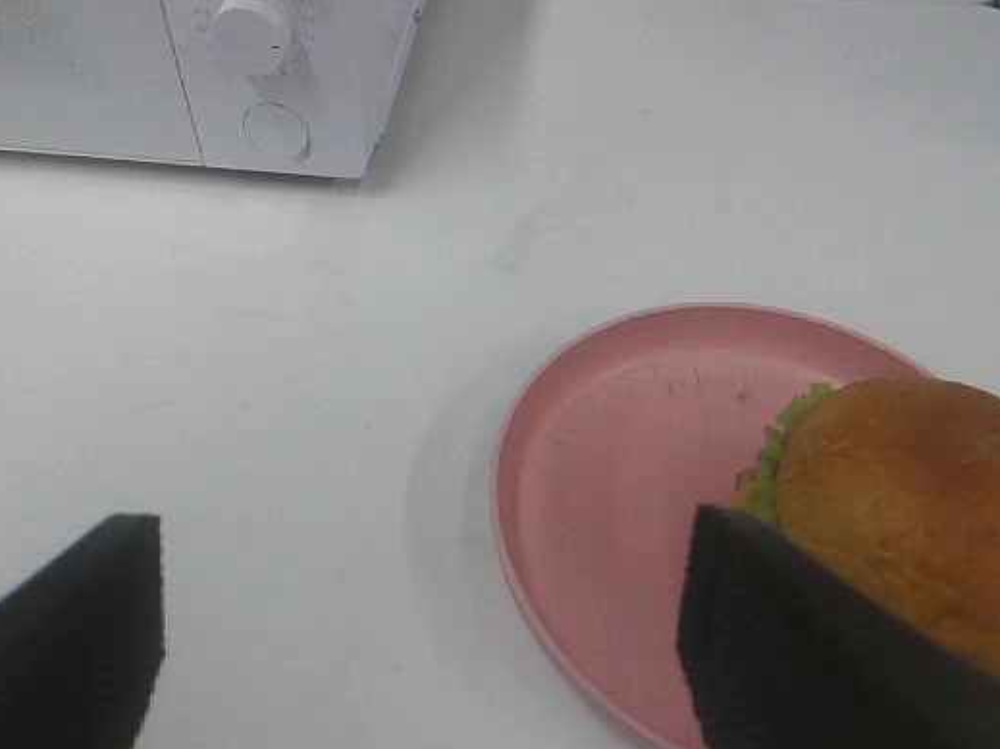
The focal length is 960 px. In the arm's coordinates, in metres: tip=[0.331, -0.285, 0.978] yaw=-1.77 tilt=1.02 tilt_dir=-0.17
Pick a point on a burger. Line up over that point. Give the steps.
Burger: at (916, 482)
Spot straight below the gripper: below the image
Error right in the image ≈ 0.148 m
Error up in the image ≈ 0.093 m
Image right, in the arm's axes = (cos(yaw), sin(yaw)) = (cos(-1.77), sin(-1.77)) = (-0.198, -0.980)
Image up, in the arm's axes = (-sin(yaw), cos(yaw)) = (0.980, -0.198)
Move = error right · image right + error up · image up = 0.148 · (-0.198, -0.980) + 0.093 · (0.980, -0.198) = (0.062, -0.163) m
Target = tip + move = (0.331, -0.285) + (0.062, -0.163) = (0.393, -0.448) m
Distance to move = √(0.062² + (-0.163)²) = 0.174 m
Lined up already (within 0.02 m)? 0.174 ≥ 0.02, so no
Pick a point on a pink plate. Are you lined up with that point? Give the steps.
Pink plate: at (634, 445)
Spot straight below the gripper: below the image
Error right in the image ≈ 0.090 m
Error up in the image ≈ 0.171 m
Image right, in the arm's axes = (cos(yaw), sin(yaw)) = (cos(-1.77), sin(-1.77)) = (-0.198, -0.980)
Image up, in the arm's axes = (-sin(yaw), cos(yaw)) = (0.980, -0.198)
Move = error right · image right + error up · image up = 0.090 · (-0.198, -0.980) + 0.171 · (0.980, -0.198) = (0.150, -0.122) m
Target = tip + move = (0.331, -0.285) + (0.150, -0.122) = (0.481, -0.407) m
Distance to move = √(0.150² + (-0.122)²) = 0.193 m
Lined up (within 0.02 m)? 0.193 ≥ 0.02, so no
